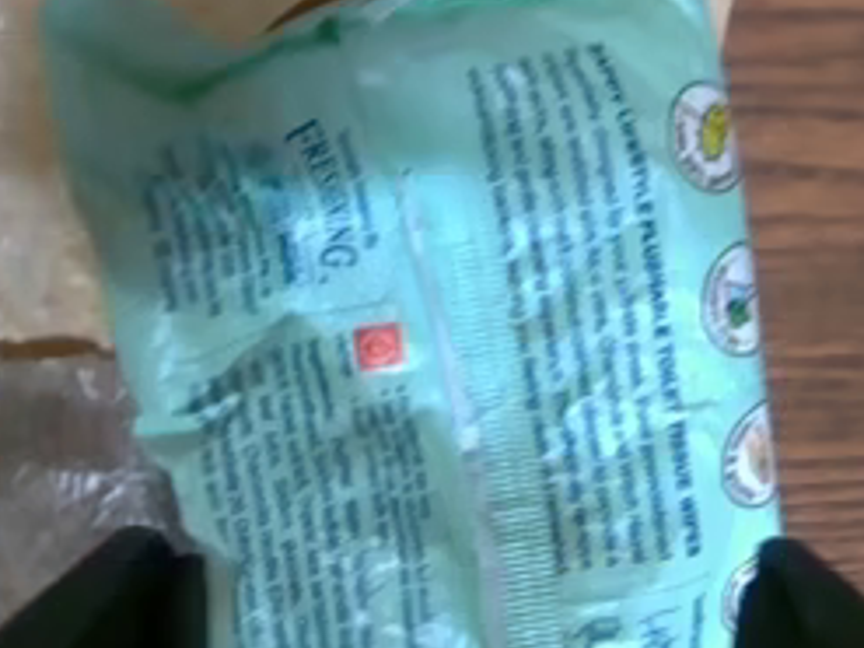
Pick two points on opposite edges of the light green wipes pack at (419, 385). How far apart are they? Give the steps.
Physical span ≈ 7.0 cm
Opposite edges: (143, 418), (758, 345)
Apparent span = √((758 − 143)² + (418 − 345)²) = 619 px
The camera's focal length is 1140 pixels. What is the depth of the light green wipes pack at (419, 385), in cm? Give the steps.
Depth = focal length × physical span ÷ apparent span = 1140 × 7.0 ÷ 619 = 12.9 cm
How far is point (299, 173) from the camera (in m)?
0.120
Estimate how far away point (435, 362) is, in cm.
13.0
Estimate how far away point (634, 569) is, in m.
0.132
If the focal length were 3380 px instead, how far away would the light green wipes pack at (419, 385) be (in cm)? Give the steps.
Depth = focal length × physical span ÷ apparent span = 3380 × 7.0 ÷ 619 = 38.2 cm
